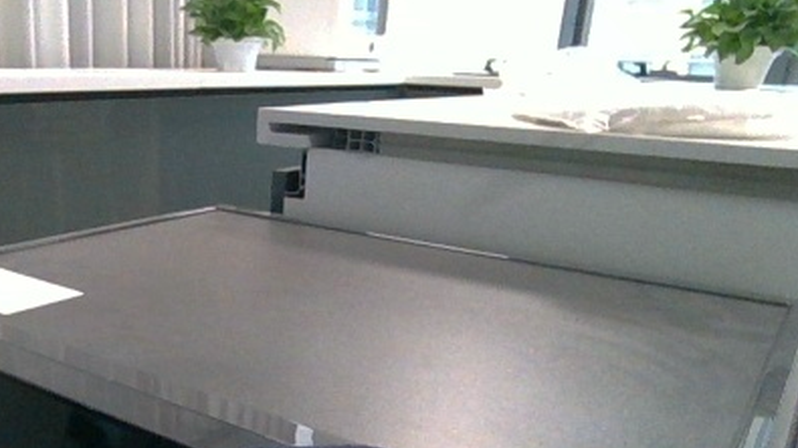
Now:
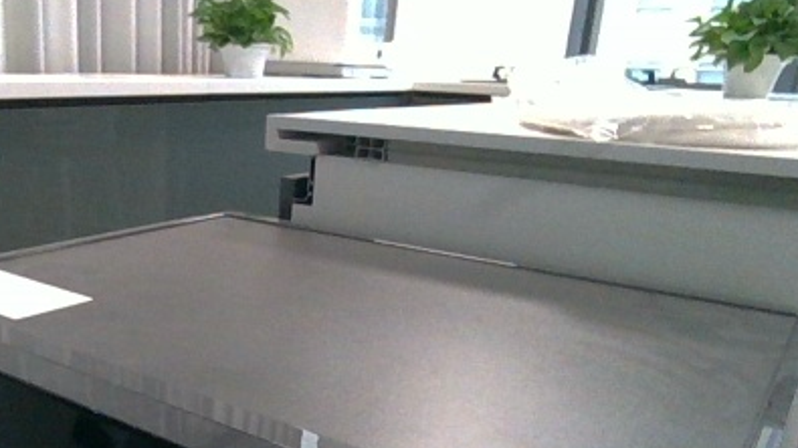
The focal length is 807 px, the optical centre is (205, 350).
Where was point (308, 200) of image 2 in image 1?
[300, 194]
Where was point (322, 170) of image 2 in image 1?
[314, 163]
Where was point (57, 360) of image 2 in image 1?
[49, 355]
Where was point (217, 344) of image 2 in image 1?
[209, 338]
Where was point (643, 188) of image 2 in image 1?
[635, 180]
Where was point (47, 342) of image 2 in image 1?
[40, 337]
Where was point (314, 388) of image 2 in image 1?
[306, 381]
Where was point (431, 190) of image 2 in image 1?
[423, 183]
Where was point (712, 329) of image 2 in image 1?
[703, 320]
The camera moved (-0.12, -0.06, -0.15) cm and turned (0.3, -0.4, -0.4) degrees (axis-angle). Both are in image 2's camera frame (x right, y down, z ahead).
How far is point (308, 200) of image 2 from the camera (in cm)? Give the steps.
Match in image 1: (300, 194)
Lens distortion: small
With the camera's turn undone = (300, 194) rotated by (-0.3, 0.4, 0.4) degrees = (307, 199)
Shift in x = 307 − 308 = -1 px, too small to triangulate
Depth by eye ≈ 89.0 cm
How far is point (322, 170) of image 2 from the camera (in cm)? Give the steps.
Match in image 1: (314, 163)
Lens distortion: small
With the camera's turn undone = (314, 163) rotated by (-0.3, 0.4, 0.4) degrees = (321, 168)
Shift in y = 168 − 170 = -2 px, too small to triangulate
Depth by eye ≈ 86.5 cm
